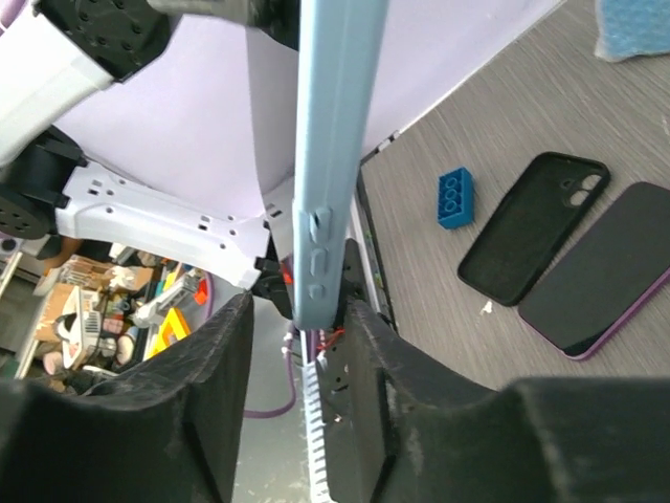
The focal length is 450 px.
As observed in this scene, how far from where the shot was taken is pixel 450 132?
58.5 cm

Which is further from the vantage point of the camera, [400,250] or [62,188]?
[400,250]

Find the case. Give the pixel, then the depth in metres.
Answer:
(336, 157), 0.079 metres

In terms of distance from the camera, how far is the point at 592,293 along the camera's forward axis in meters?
0.365

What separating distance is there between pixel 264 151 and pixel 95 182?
1.052ft

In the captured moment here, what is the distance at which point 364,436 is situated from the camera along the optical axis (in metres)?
0.099

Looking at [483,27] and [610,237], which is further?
[483,27]

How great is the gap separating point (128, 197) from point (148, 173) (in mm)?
352

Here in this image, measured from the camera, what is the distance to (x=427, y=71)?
67.8 cm

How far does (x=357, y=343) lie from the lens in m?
0.111

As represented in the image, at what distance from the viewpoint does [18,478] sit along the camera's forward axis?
3.3 centimetres

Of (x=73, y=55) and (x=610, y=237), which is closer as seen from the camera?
(x=73, y=55)

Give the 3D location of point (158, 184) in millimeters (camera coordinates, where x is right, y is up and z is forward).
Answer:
(-302, 113, 754)

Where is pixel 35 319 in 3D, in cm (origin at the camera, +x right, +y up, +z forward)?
(-250.2, -56.3, 358.8)

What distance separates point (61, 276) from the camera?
3242 mm

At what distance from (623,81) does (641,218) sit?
6.36 inches

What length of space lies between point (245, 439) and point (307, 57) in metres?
0.588

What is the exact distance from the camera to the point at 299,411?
535 mm
